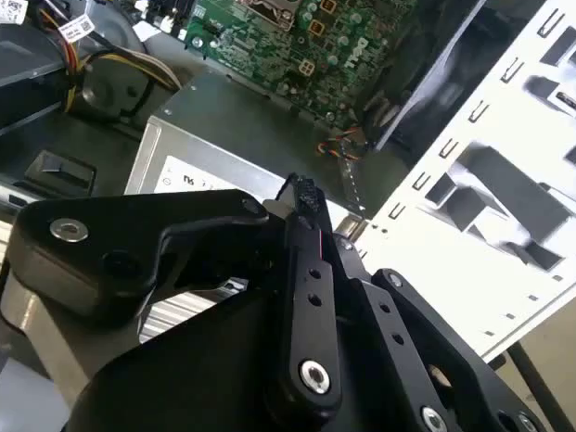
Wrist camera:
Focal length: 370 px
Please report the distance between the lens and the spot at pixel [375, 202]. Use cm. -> It's about 22.2 cm away.
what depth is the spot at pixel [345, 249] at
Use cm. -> 12.1 cm from the camera.
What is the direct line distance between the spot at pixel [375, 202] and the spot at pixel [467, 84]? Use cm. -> Close to 7.9 cm.
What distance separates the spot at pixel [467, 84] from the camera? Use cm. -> I'd say 18.3 cm.
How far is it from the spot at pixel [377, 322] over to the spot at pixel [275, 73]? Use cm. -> My estimate is 28.4 cm.
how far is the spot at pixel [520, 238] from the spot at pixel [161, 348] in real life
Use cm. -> They're about 46.3 cm apart.
